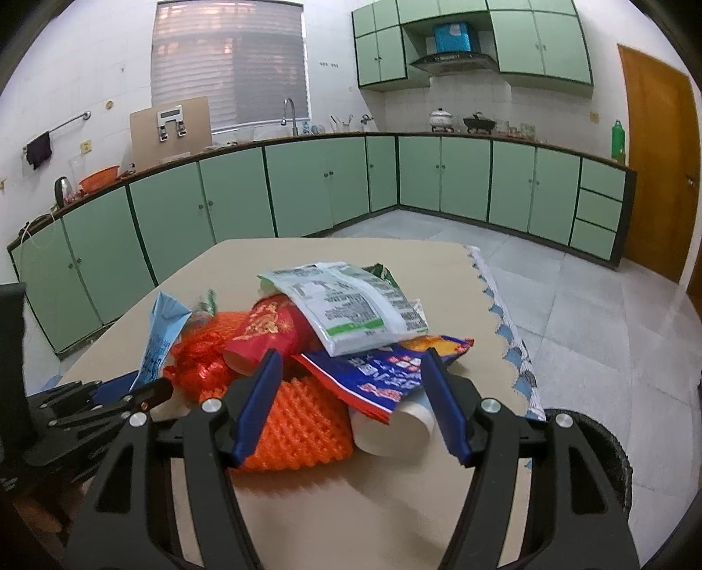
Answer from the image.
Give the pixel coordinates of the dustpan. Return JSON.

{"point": null}

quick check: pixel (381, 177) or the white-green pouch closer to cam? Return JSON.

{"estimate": "white-green pouch"}

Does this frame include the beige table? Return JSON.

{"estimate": true}

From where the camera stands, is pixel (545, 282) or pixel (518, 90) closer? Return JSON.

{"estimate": "pixel (545, 282)"}

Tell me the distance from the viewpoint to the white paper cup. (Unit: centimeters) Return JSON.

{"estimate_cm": 13.7}

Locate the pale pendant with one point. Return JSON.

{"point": null}

